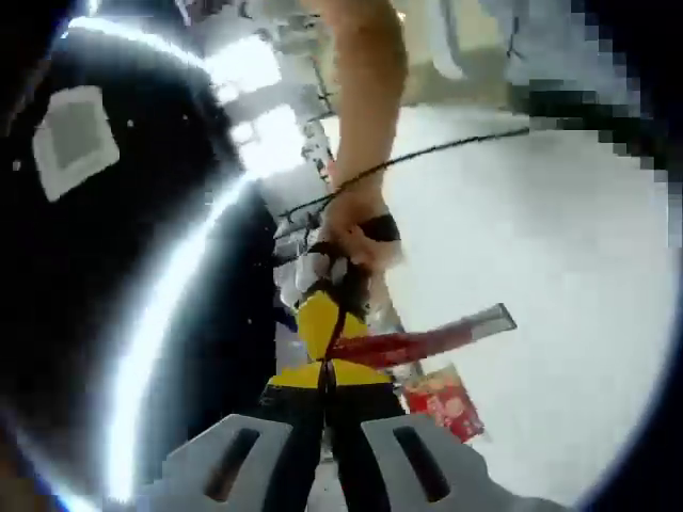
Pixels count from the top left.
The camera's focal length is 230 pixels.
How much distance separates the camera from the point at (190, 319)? 2.06 metres
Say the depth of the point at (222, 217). 3.54 metres
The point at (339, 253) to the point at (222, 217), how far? 3.93 metres
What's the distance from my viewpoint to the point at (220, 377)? 2.08 metres
